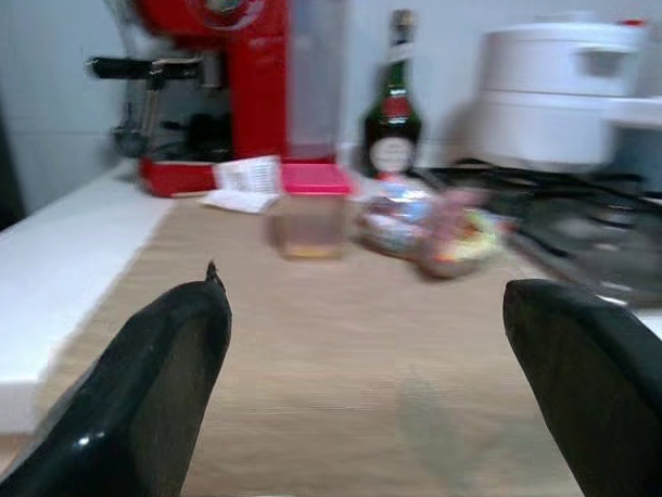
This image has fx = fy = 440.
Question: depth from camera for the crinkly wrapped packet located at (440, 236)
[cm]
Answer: 32.4 centimeters

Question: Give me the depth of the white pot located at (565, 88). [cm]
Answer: 50.4 centimeters

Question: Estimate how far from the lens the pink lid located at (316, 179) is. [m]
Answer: 0.358 meters

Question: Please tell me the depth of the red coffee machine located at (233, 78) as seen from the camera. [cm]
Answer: 48.9 centimeters

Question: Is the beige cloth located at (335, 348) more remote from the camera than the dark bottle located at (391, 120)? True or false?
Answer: false

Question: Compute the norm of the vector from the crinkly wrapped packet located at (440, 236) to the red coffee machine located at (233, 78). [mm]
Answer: 308 millimeters

